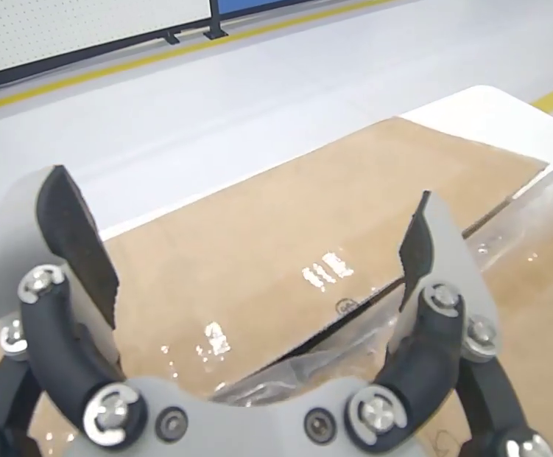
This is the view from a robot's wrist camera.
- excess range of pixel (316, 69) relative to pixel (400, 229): 172.4 cm
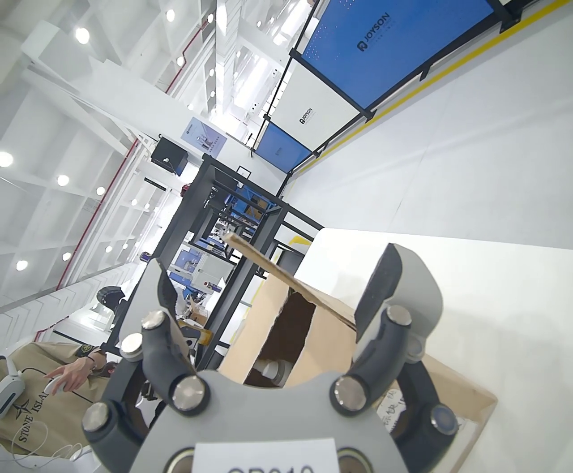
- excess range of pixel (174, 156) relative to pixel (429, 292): 296.5 cm
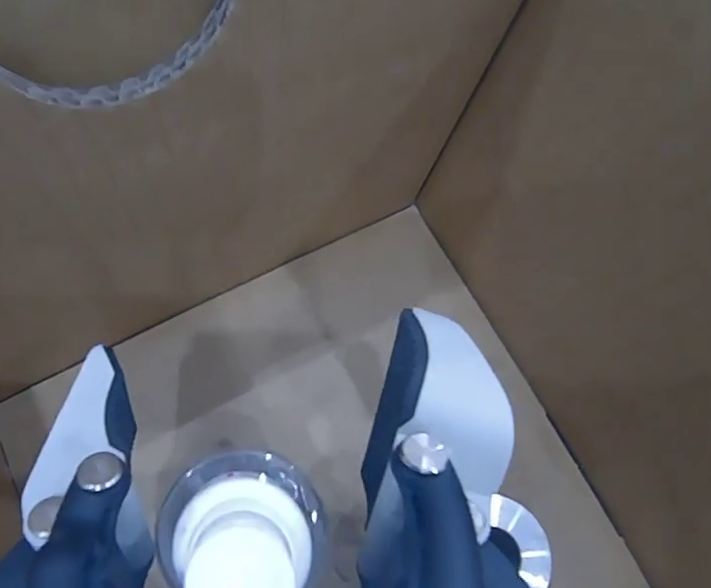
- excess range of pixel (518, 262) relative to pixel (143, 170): 7.8 cm
